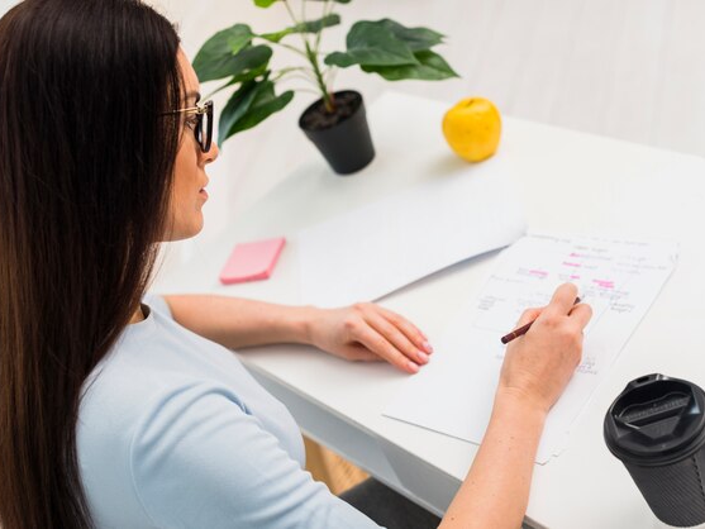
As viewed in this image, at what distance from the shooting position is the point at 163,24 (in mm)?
859

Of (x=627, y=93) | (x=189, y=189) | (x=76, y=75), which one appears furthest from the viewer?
(x=627, y=93)

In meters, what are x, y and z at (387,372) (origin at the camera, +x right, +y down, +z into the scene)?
(0.05, 0.15, 1.13)

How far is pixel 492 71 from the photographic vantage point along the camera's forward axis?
2.87m

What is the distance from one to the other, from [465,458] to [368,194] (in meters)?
0.65

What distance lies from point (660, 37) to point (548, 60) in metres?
0.35

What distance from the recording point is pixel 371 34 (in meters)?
1.44

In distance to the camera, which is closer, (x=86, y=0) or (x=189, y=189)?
(x=86, y=0)

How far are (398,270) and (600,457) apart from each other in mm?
482

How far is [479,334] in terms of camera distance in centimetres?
112

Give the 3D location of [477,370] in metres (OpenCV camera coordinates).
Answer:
(0.16, 0.13, 1.07)

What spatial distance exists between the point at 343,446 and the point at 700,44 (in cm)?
195

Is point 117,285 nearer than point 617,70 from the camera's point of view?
Yes

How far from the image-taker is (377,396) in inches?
43.2

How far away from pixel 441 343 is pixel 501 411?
0.21 m

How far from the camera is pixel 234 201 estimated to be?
2.85 metres

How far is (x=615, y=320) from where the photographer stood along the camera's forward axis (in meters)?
1.04

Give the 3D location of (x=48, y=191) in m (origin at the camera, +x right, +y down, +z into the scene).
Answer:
(-0.29, -0.07, 0.80)

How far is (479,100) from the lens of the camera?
1403 mm

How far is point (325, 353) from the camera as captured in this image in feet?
3.98

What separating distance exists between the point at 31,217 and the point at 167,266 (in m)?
0.97

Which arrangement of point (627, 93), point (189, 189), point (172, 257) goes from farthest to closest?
point (627, 93) > point (172, 257) > point (189, 189)
